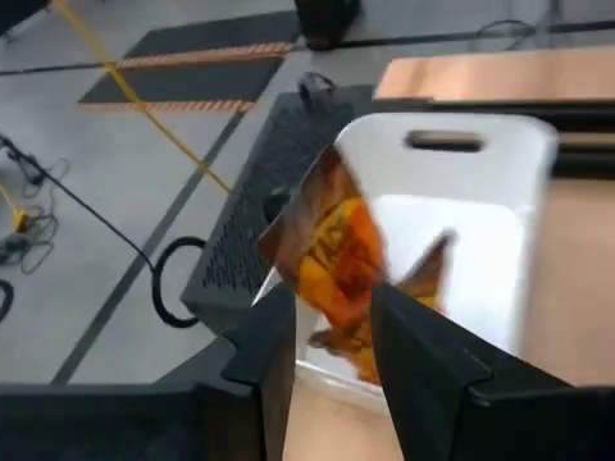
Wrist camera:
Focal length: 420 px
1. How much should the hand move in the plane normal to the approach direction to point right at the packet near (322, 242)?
0.006m right; 0.032m down
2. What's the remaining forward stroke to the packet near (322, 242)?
0.130m
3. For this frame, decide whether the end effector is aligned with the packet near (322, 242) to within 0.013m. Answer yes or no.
no
